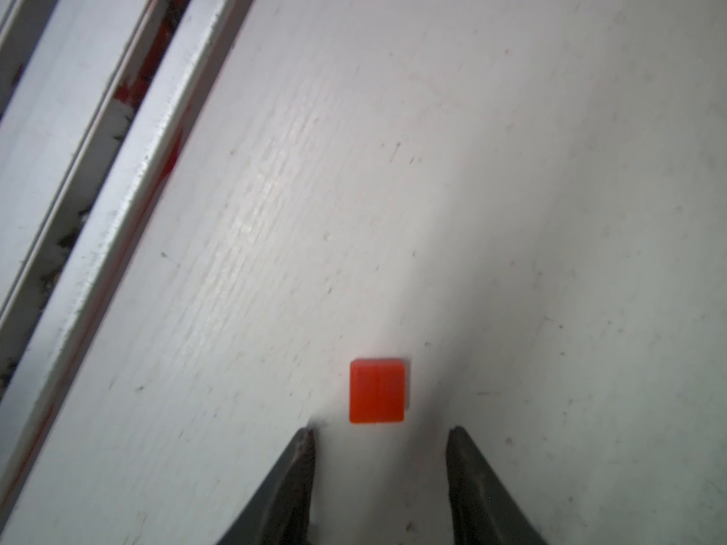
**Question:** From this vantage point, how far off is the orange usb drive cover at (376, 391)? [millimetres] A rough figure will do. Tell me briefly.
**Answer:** Maybe 97 mm.

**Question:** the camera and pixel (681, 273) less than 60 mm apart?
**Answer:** No.

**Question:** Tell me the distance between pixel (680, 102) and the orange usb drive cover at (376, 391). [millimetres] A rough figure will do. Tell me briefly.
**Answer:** Looks like 144 mm.

